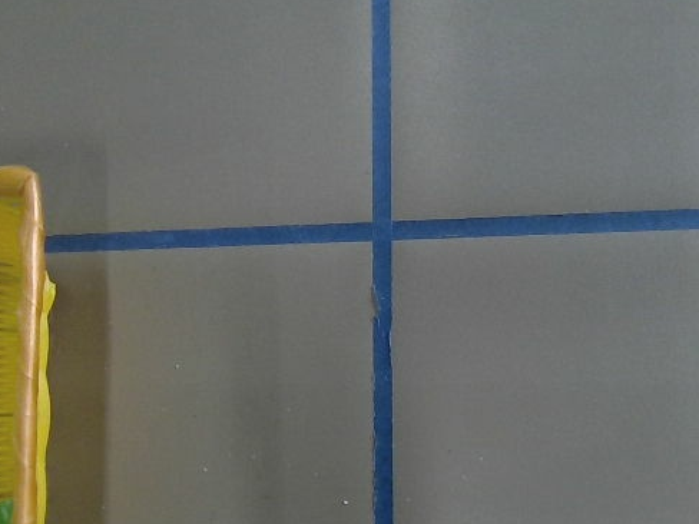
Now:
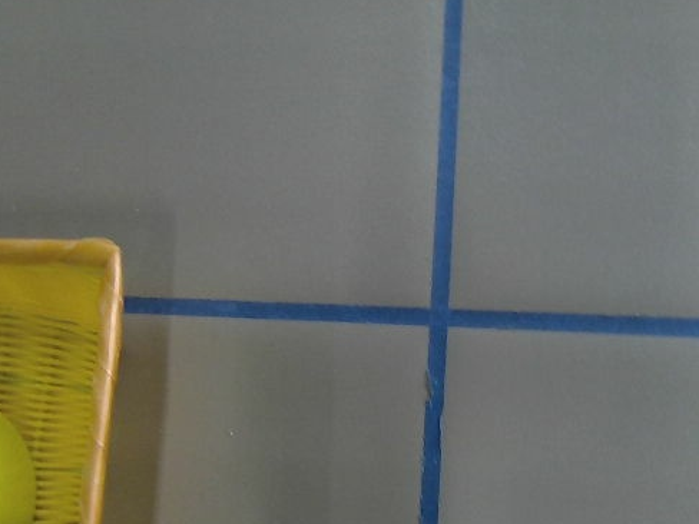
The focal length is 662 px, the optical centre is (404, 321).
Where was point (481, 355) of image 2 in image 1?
[428, 267]
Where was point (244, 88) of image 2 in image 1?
[166, 8]
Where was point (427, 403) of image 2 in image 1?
[375, 320]
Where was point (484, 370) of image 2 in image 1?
[432, 281]
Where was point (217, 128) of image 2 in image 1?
[141, 52]
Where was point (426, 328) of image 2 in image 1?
[369, 243]
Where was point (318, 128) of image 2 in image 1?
[245, 44]
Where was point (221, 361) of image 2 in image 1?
[161, 293]
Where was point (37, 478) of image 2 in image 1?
out of view
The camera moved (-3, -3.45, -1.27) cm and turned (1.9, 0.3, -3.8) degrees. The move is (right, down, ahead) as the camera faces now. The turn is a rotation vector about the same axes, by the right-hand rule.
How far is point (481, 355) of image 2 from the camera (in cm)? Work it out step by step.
Same point in image 1: (428, 267)
Lens distortion: small
With the camera's turn undone = (428, 267) rotated by (-1.9, -0.3, 3.8) degrees = (427, 291)
Disparity in y = 291 − 355 = -64 px
Pixels from centre = 291 − 321 = -30 px
Depth = (focal length × move down − pixels from centre × move ahead) / disparity = (662 × (-3.45) − (-30) × (-1.27)) / (-64) = (-2283.9 − 38.1) / (-64) = -2322 / (-64) = 36.3 cm
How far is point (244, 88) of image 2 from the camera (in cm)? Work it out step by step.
Same point in image 1: (166, 8)
Lens distortion: small
With the camera's turn undone = (166, 8) rotated by (-1.9, -0.3, 3.8) degrees = (186, 19)
Disparity in y = 19 − 88 = -69 px
Pixels from centre = 19 − 321 = -302 px
Depth = (focal length × move down − pixels from centre × move ahead) / disparity = (662 × (-3.45) − (-302) × (-1.27)) / (-69) = (-2283.9 − 383.54) / (-69) = -2667.44 / (-69) = 38.7 cm
